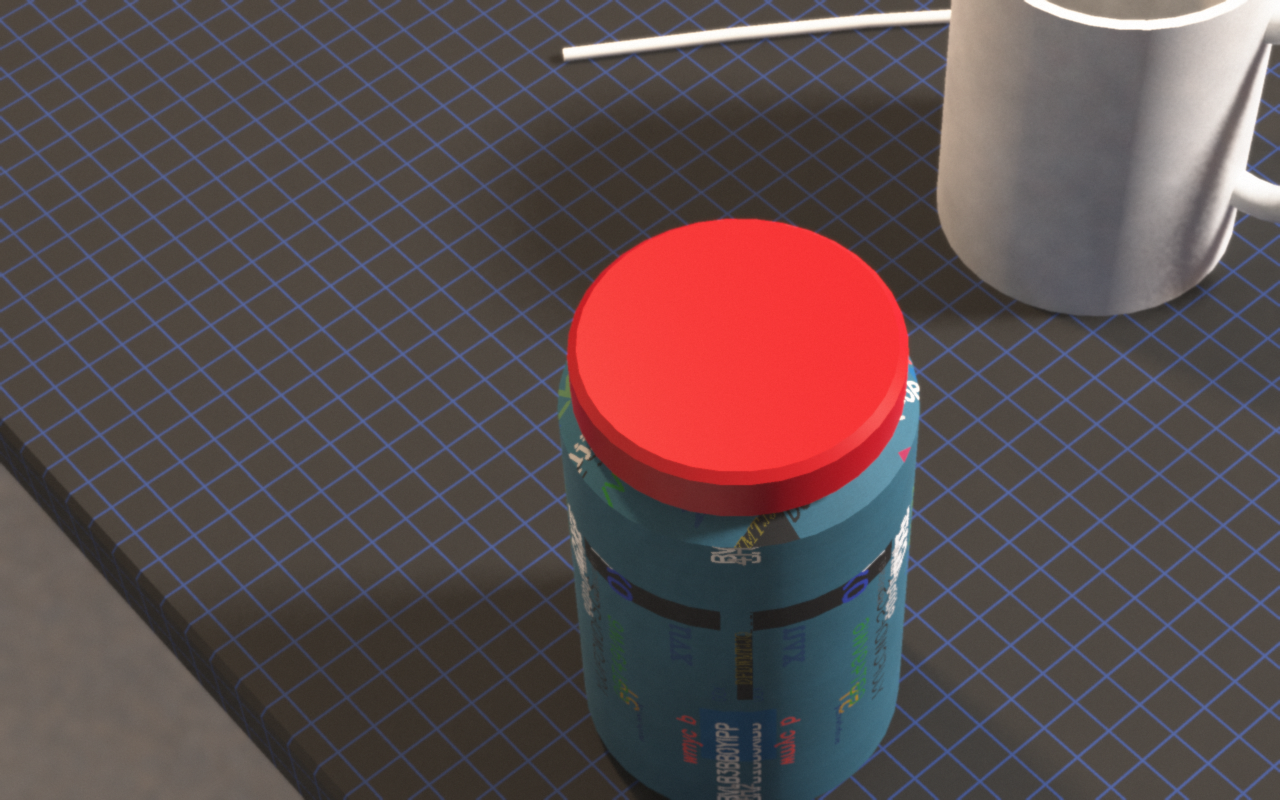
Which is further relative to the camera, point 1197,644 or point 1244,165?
point 1244,165

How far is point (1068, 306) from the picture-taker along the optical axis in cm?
74.0

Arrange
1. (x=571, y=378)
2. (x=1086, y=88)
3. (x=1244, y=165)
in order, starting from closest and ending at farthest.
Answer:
(x=571, y=378), (x=1086, y=88), (x=1244, y=165)

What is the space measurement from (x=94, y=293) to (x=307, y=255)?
2.42 inches

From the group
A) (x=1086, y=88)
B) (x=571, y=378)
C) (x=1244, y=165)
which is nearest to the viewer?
(x=571, y=378)

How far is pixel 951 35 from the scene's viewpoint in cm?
71.2

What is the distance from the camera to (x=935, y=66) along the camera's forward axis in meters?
0.80

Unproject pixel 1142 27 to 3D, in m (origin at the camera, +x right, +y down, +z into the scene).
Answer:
(0.124, -0.092, 0.655)

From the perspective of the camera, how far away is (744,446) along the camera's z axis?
0.55 meters

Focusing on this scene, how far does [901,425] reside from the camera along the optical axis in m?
0.57

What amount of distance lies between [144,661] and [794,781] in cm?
109.1

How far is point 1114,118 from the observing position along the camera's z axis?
67.9cm

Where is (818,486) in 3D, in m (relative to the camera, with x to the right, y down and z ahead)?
(0.037, 0.018, 0.548)

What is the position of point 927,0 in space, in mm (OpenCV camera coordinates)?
(89, -123, 821)

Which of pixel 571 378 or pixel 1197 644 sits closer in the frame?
pixel 571 378

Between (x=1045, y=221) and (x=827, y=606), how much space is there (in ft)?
0.59

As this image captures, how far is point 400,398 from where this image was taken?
0.73m

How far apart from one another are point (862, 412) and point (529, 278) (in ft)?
0.74

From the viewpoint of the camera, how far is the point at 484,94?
2.635 feet

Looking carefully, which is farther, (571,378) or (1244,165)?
(1244,165)

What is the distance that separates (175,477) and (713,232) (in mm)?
206

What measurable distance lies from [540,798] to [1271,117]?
30.7cm

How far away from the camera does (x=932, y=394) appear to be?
0.73 m
